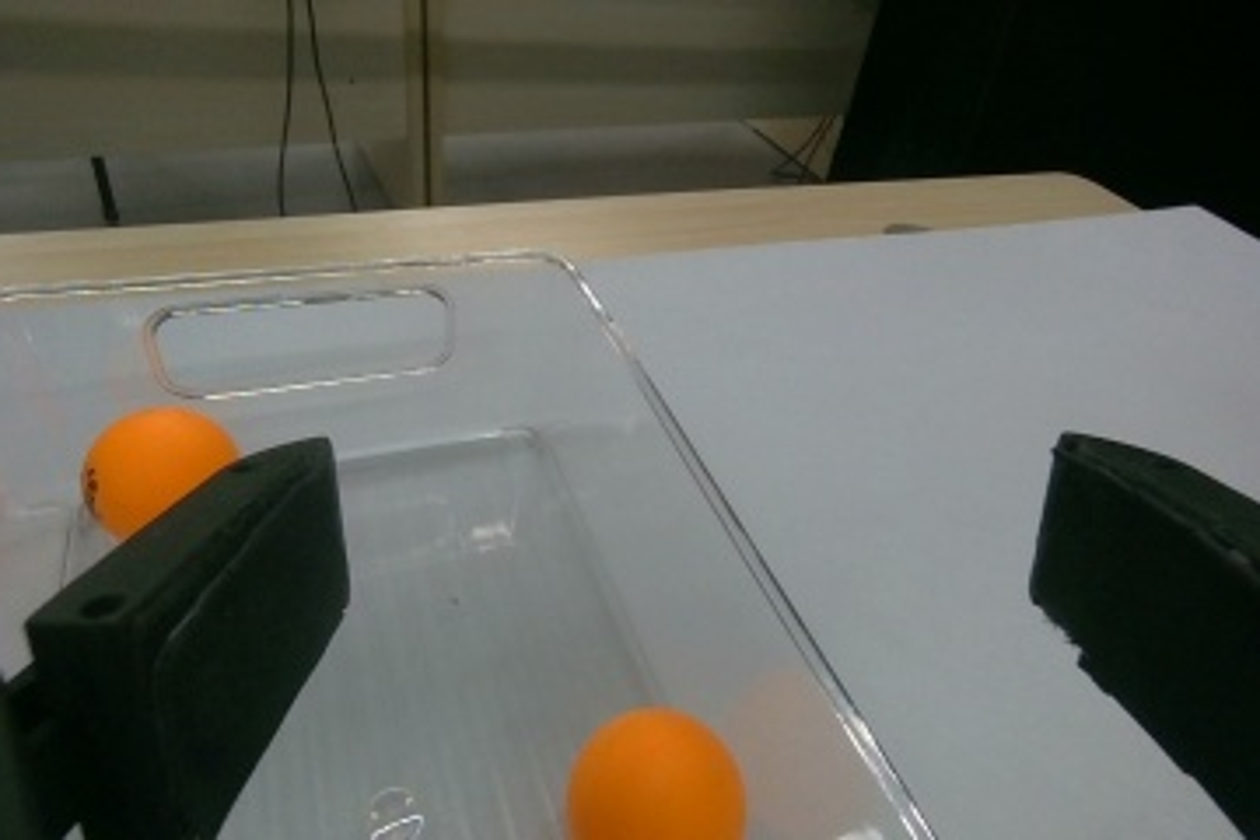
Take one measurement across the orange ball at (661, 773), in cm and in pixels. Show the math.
Actual size ≈ 3.7 cm
Opposite edges: (572, 773), (736, 773)
Size in pixels = 736 − 572 = 164 px
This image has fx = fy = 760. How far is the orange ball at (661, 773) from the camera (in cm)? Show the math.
Distance = focal length × actual size / size in pixels = 760 × 3.7 / 164 = 17.1 cm
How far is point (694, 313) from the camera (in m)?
0.37
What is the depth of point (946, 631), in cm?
25.2
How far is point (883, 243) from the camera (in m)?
0.45
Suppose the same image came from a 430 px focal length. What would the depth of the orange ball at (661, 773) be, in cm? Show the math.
Distance = focal length × actual size / size in pixels = 430 × 3.7 / 164 = 9.7 cm
